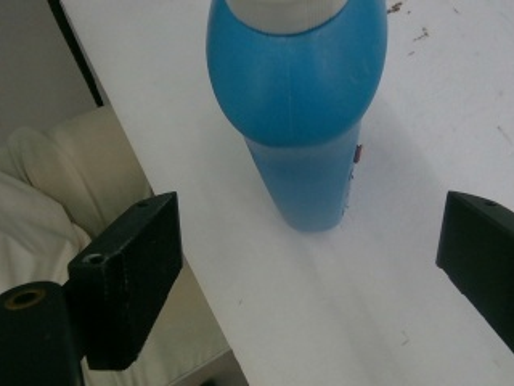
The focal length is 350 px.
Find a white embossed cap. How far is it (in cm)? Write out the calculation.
Pixel: (277, 16)
Edge pixels: (236, 16), (331, 16)
Span in the image = 331 − 236 = 95 px
Physical span ≈ 2.2 cm
Distance from the camera = focal length × physical span ÷ span in the image = 350 × 2.2 ÷ 95 = 8.1 cm
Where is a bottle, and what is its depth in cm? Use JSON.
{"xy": [297, 50], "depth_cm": 8.3}
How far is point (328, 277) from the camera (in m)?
0.23
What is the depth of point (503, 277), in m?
0.08
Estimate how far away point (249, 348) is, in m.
0.23
